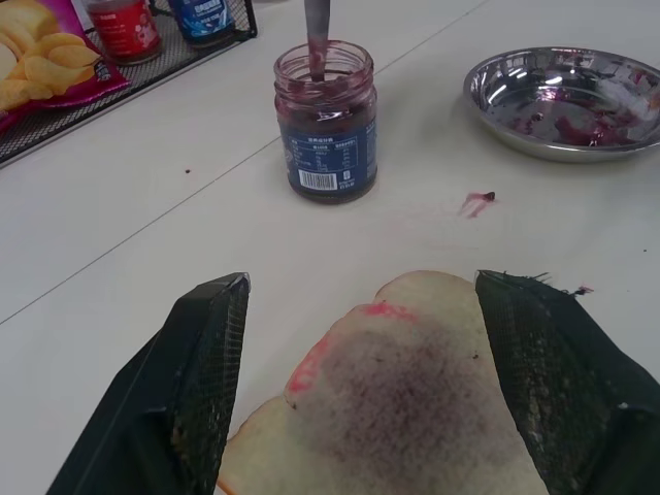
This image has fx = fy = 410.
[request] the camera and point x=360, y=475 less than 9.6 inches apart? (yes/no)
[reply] yes
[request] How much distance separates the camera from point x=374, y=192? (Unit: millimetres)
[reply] 264 millimetres
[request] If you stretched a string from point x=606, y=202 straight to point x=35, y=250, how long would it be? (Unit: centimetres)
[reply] 35.3 centimetres
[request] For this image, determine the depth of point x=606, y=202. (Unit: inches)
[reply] 9.4 inches
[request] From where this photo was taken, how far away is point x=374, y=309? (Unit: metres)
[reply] 0.189 metres
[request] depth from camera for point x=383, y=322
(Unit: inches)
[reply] 7.3 inches
